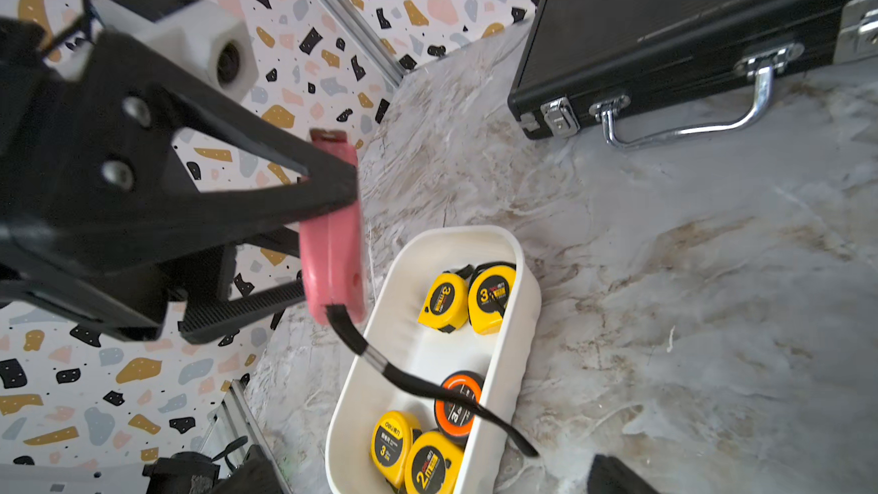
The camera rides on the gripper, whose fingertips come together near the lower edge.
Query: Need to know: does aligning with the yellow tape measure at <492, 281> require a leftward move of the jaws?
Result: Nope.
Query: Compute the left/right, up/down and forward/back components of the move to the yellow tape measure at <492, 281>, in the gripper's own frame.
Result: Right by 5.2 cm, down by 5.1 cm and forward by 21.9 cm.
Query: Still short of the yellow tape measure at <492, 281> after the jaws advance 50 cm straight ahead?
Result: Nope.
